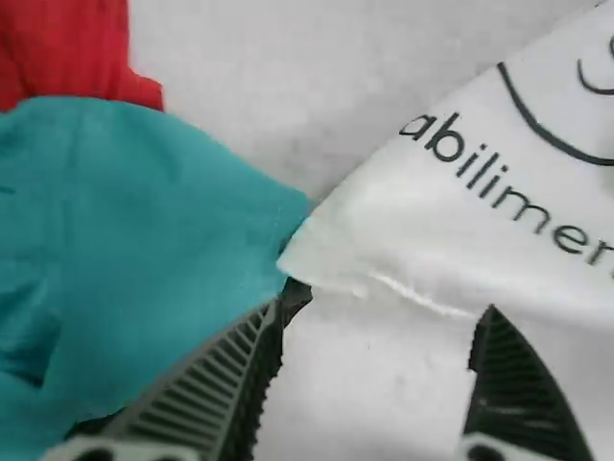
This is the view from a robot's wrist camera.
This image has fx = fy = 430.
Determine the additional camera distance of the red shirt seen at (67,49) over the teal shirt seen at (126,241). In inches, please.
Approx. 1.0in

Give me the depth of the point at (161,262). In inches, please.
Approx. 6.2in

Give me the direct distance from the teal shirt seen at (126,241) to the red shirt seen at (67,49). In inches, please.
Approx. 3.5in

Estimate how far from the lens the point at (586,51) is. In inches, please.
Approx. 7.1in

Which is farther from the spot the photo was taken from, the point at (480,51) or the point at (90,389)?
The point at (480,51)

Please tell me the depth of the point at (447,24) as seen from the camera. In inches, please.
Approx. 7.2in

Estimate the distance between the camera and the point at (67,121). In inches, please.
Approx. 6.4in

